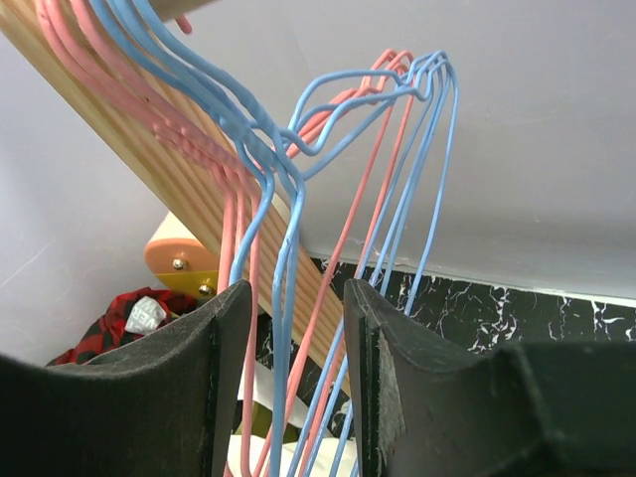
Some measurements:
Prompt: Tell me the distance from the camera to the surface at (x=77, y=359). (Unit: cm) Format: JSON
Response: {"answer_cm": 60.5}

Prompt: Tell me if the surface at (x=477, y=211) is beyond 20 cm from the camera. Format: JSON
Response: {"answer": true}

Prompt: So how far away from us is the surface at (x=150, y=312) in this picture, in cm? Format: JSON
Response: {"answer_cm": 60.7}

Prompt: How far is the surface at (x=150, y=312) from the surface at (x=574, y=337), in cm? Format: JSON
Response: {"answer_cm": 60.9}

Prompt: At what distance from the camera does the surface at (x=574, y=337) appear, in cm? Format: JSON
Response: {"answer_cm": 51.0}

Prompt: How far from the camera would you say the surface at (x=598, y=332) is, in cm? Format: JSON
Response: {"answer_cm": 50.3}

